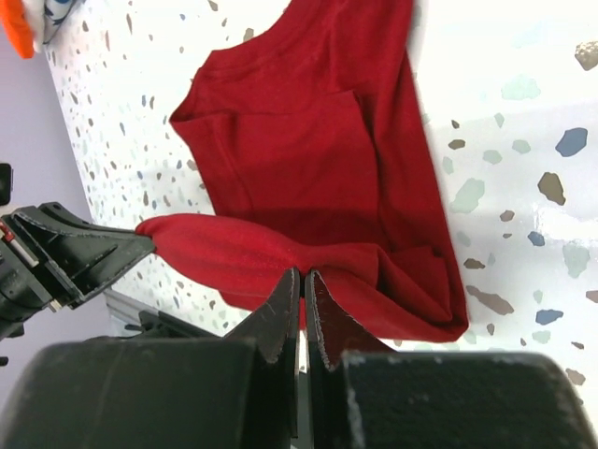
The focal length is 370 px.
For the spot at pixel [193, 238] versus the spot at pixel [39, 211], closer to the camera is the spot at pixel [193, 238].
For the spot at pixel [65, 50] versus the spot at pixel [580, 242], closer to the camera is the spot at pixel [580, 242].
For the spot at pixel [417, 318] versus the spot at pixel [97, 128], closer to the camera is the spot at pixel [417, 318].
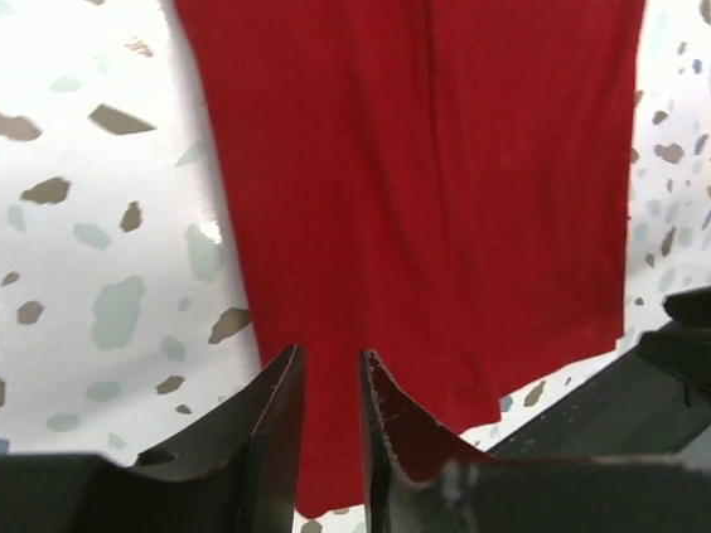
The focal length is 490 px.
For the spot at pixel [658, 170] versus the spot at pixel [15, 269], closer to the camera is the spot at pixel [15, 269].
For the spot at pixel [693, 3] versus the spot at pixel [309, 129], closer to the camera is the spot at pixel [309, 129].
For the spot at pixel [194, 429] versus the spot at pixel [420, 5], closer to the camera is the spot at pixel [194, 429].
